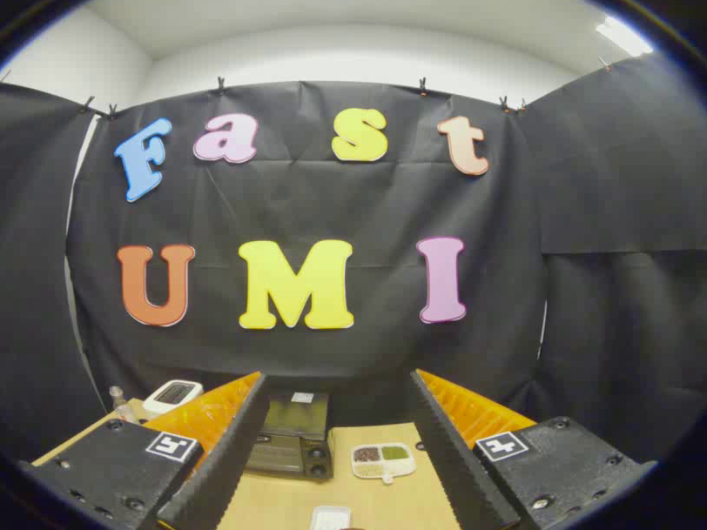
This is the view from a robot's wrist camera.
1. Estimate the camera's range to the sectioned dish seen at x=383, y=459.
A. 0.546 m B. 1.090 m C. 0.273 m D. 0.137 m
A
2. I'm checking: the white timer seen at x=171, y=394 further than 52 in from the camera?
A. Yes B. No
B
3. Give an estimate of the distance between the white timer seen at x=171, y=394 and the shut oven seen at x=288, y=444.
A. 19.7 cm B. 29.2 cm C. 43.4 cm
C
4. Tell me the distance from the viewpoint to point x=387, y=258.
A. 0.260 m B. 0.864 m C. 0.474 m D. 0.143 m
B
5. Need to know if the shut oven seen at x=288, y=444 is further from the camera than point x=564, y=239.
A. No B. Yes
A
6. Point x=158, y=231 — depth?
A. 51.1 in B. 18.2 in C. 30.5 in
C
